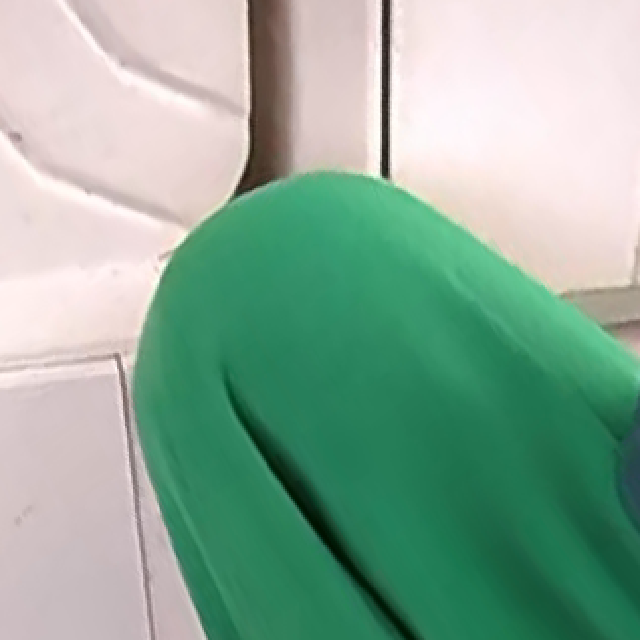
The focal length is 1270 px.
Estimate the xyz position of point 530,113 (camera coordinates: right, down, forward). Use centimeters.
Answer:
(7.8, -7.6, 49.5)

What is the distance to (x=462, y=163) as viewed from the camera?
19.56 inches

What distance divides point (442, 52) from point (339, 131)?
0.160ft

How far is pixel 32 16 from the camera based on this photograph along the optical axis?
0.46 metres

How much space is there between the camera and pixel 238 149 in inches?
20.01

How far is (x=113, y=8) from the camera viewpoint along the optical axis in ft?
1.50

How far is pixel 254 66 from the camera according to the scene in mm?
500

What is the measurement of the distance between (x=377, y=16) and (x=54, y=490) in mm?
225

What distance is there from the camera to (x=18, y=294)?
0.49 meters

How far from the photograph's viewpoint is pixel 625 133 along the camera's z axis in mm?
511

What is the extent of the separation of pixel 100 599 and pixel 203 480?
0.615 ft

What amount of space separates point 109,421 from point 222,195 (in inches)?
3.99

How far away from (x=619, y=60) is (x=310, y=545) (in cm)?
22.9

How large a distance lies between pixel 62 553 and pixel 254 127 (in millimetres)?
196

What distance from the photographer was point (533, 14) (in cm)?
47.7

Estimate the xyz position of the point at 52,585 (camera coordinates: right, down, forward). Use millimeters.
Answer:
(-116, 116, 537)

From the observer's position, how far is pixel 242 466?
0.38 m

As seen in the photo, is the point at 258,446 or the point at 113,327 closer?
the point at 258,446

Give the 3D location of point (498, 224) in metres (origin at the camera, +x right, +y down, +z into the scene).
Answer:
(0.070, -0.037, 0.515)
